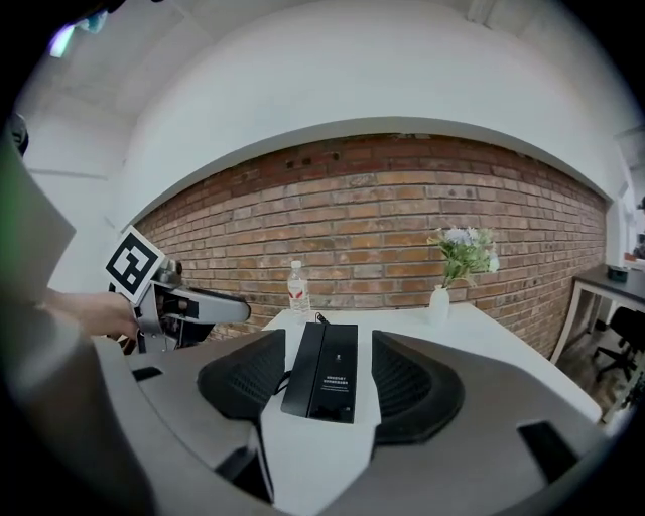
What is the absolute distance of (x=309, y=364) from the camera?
0.254 m

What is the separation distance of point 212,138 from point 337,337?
934mm

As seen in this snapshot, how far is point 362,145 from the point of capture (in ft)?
1.709

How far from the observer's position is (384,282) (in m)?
0.561

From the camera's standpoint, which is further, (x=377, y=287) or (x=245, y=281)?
(x=245, y=281)

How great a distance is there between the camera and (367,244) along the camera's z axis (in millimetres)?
561

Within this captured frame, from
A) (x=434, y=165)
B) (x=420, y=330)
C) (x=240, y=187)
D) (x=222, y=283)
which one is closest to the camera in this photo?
(x=420, y=330)

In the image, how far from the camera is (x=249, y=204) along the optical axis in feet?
2.138

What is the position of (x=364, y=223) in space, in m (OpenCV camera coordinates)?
(0.151, -0.127, 0.556)

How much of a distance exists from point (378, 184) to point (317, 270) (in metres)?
0.411

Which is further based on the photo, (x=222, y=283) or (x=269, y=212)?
(x=222, y=283)

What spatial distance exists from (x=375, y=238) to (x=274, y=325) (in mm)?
501

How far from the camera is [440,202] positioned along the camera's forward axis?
1.584ft

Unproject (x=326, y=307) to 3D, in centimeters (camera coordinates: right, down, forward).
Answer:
(0.8, 21.5, 62.3)

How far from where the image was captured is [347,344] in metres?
0.281

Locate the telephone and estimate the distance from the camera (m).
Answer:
[325,384], 0.219 m

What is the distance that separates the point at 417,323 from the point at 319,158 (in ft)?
2.368

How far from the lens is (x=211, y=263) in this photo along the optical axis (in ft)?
2.445
